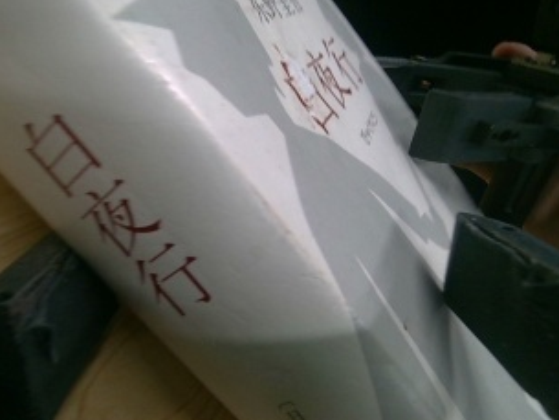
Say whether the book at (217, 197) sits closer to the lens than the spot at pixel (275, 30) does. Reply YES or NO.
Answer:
YES.
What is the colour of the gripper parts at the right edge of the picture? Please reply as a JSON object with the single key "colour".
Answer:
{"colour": "dark grey"}
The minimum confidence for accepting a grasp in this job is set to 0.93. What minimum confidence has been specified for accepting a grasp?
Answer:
A confidence of 0.93.
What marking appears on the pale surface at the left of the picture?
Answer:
It bears three large printed characters, 白夜行.
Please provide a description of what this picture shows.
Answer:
The picture shows a close, tilted view of a thick white and grey book with dark red East Asian lettering, resting over a wood-toned surface with dark gripper parts at the edges.
